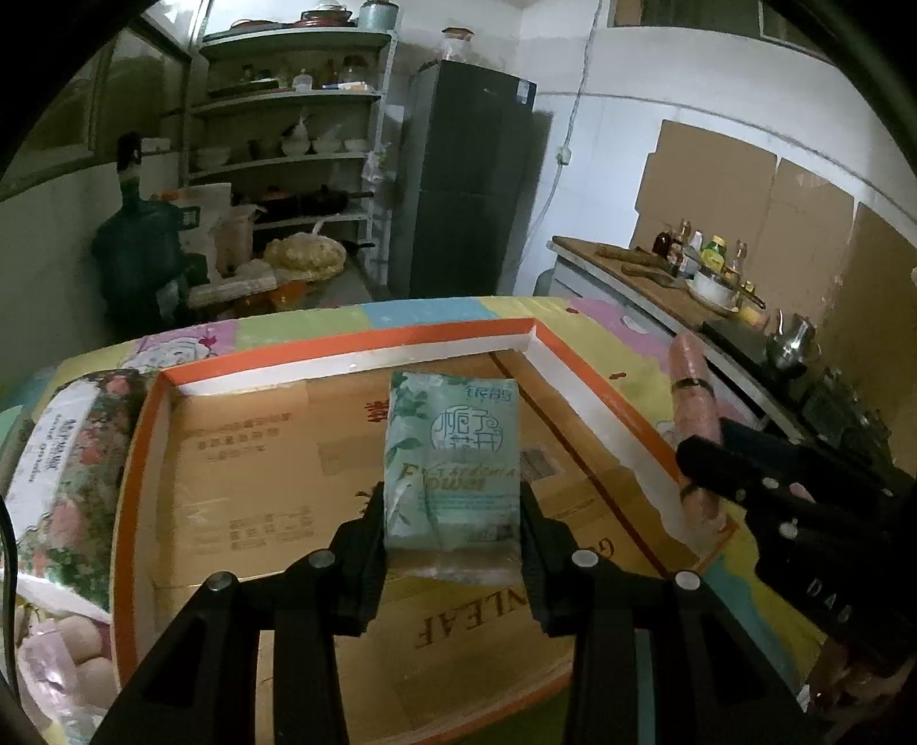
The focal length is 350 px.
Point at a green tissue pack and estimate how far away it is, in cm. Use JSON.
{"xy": [453, 465], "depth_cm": 10.4}
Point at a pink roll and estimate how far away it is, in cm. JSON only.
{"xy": [694, 396], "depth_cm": 13.4}
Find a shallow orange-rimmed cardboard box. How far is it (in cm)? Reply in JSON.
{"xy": [608, 396], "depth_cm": 23.2}
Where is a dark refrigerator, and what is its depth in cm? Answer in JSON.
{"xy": [470, 178], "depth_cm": 154.4}
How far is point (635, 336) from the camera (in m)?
0.382
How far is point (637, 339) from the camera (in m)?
0.376
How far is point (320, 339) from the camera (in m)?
0.219
